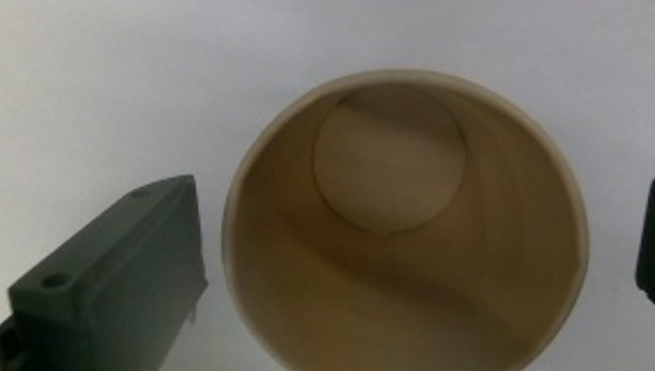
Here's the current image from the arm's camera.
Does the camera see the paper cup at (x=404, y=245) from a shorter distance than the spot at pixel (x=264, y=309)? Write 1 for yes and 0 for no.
0
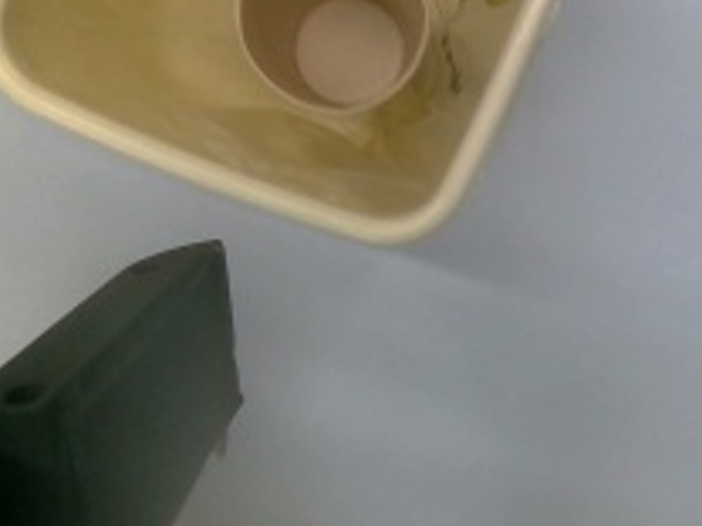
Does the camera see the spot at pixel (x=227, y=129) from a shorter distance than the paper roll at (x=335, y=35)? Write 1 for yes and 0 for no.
1
